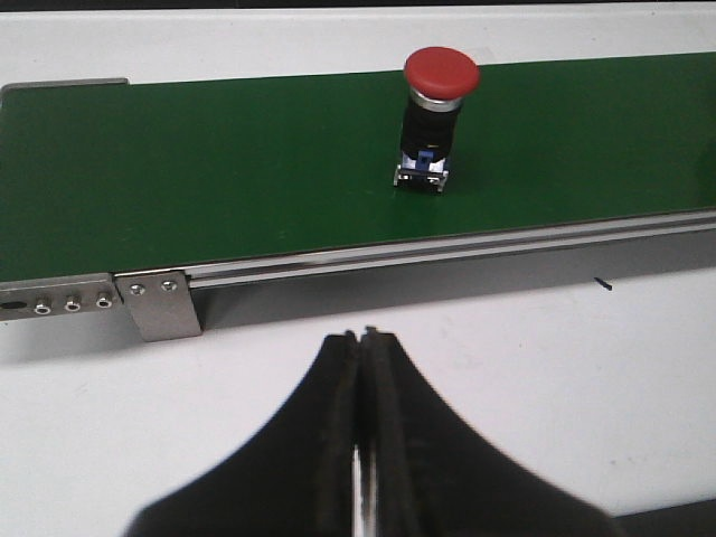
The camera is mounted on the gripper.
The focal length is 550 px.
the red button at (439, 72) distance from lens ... 275 millimeters
